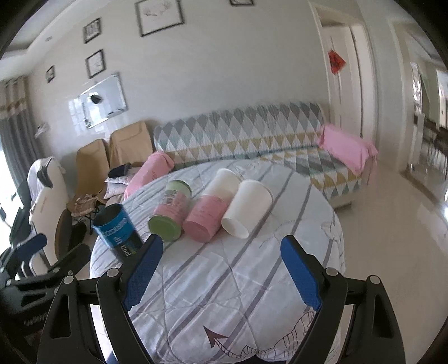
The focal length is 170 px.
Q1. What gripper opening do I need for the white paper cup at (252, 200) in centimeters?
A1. 5.8 centimetres.

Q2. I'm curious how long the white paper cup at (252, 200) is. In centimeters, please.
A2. 10.2 centimetres.

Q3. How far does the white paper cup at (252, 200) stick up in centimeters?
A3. 6.4 centimetres.

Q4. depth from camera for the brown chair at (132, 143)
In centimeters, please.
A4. 145.4 centimetres.

